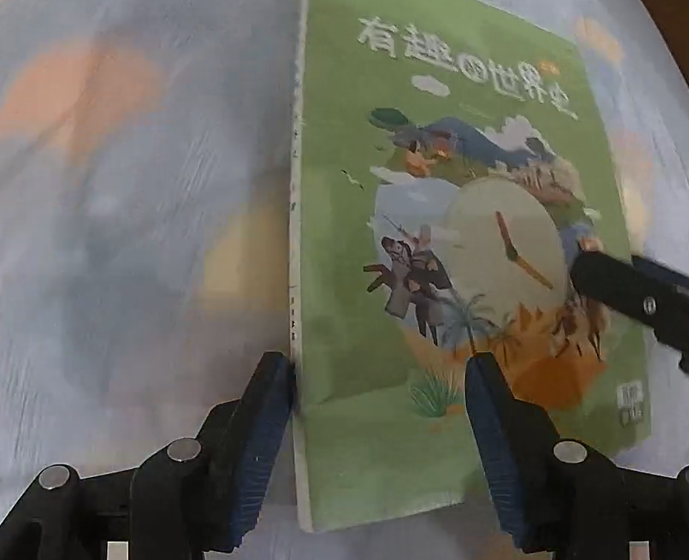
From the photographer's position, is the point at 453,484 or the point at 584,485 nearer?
the point at 584,485

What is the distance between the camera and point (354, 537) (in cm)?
12.9

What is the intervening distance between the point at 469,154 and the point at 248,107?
0.083 m

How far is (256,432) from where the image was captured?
0.283ft

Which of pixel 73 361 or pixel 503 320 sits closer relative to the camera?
pixel 73 361

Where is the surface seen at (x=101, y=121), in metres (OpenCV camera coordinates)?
(-0.080, -0.050, 0.128)

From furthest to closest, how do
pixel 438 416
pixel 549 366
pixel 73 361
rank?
1. pixel 549 366
2. pixel 438 416
3. pixel 73 361

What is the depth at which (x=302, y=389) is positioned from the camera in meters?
0.122

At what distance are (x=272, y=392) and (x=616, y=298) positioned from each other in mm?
126

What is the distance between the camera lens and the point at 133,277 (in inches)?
4.86

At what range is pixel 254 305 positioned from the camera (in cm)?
13.5

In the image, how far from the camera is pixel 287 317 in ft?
0.452

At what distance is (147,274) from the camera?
0.410 feet

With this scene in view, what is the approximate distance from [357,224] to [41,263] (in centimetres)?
9.8

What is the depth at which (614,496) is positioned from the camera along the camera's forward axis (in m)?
0.060

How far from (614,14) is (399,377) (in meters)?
0.386

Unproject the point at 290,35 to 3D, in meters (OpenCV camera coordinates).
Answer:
(-0.023, -0.095, 0.161)

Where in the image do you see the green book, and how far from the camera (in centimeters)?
(442, 212), 15.1 centimeters
